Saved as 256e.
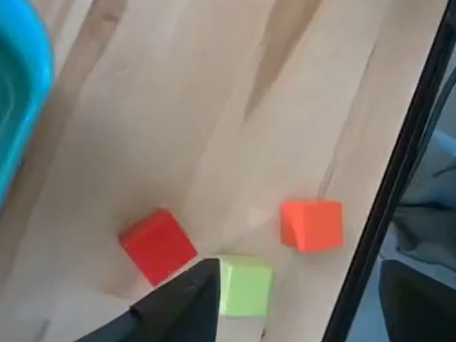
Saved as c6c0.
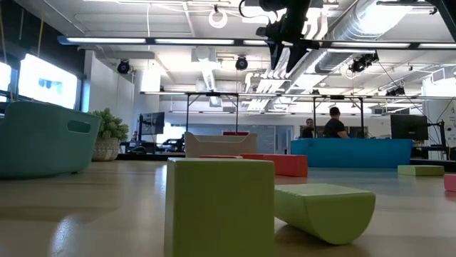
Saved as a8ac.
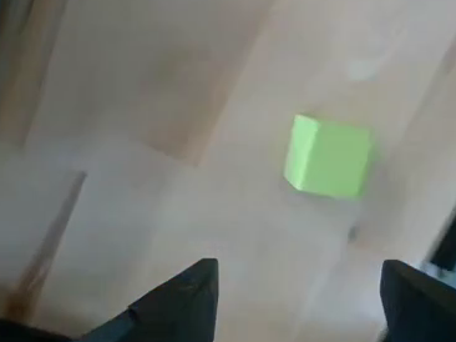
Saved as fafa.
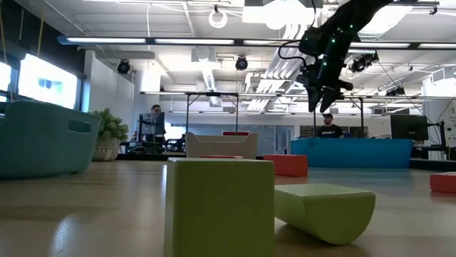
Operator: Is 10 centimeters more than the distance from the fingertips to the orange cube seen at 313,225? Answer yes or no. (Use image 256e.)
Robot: No.
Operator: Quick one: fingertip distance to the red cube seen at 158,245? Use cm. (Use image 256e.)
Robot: About 12.9 centimeters.
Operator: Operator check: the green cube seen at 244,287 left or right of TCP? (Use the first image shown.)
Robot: Left.
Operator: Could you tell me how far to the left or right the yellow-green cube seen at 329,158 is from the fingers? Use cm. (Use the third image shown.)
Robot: 1.4 centimeters to the right.
